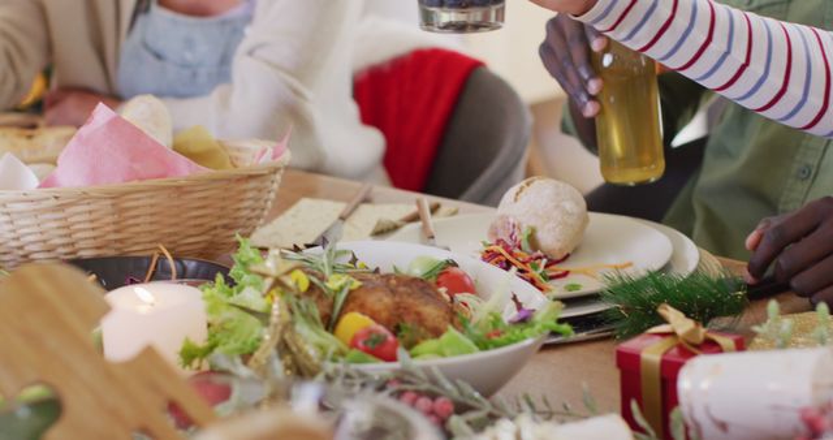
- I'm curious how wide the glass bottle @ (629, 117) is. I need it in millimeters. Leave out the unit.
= 63
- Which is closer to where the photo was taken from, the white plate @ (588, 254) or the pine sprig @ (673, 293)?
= pine sprig
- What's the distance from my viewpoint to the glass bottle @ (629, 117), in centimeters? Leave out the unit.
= 174.0
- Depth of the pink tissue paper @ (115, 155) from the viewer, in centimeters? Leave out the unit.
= 159.0
